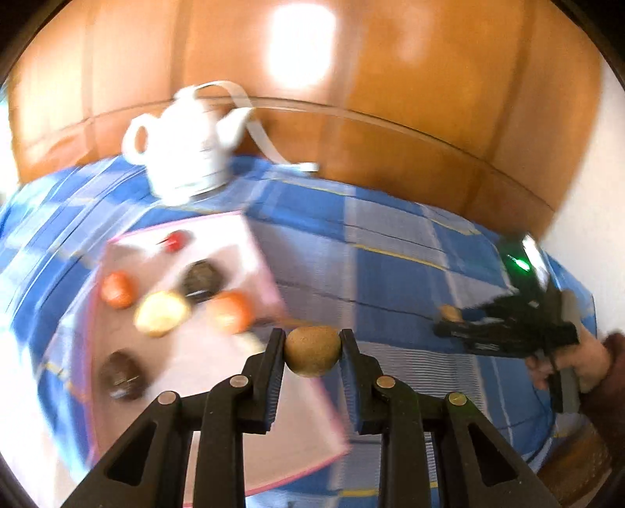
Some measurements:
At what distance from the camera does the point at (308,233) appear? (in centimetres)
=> 35.0 centimetres
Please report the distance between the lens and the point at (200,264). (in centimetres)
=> 23.1 centimetres
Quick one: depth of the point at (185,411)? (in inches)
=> 2.5 inches
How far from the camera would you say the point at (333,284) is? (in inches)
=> 11.4 inches
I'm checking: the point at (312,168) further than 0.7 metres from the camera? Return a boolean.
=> false
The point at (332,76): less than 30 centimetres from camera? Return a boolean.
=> false
